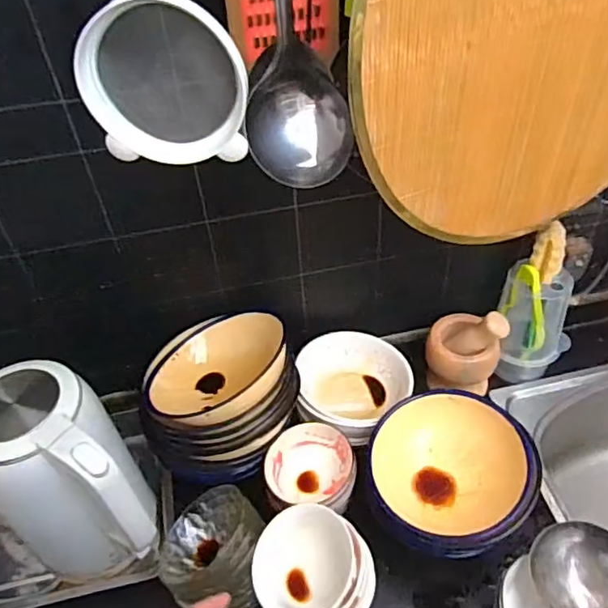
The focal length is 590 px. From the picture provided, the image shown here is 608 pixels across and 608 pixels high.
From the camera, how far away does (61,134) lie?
61.3 centimetres

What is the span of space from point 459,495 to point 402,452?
8.7cm

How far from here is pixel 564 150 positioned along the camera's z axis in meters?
0.594

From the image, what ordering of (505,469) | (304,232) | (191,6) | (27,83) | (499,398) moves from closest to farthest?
1. (191,6)
2. (27,83)
3. (505,469)
4. (304,232)
5. (499,398)

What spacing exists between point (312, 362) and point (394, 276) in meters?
0.174

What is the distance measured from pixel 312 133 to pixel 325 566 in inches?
17.65

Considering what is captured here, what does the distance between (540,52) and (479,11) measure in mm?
86

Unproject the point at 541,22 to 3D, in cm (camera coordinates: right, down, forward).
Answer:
(19.4, -23.0, 47.6)

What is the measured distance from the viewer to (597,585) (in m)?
0.626

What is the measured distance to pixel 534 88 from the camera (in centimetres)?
51.9

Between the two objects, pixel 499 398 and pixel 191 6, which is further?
pixel 499 398

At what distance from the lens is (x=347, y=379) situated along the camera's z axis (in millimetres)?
859

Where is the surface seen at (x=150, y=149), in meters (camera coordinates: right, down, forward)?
(-0.122, -0.124, 0.478)

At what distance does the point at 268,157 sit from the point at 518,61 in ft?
0.747

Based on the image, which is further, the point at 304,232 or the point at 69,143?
the point at 304,232

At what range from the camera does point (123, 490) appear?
59.0cm

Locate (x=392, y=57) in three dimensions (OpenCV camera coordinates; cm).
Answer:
(6.6, -18.2, 43.5)

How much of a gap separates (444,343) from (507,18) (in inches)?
19.16

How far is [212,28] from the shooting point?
0.410 m

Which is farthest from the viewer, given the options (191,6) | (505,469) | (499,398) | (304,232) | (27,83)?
(499,398)

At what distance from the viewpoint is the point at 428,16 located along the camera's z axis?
429mm

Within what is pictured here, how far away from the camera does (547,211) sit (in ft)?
2.113

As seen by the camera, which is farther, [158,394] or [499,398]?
[499,398]
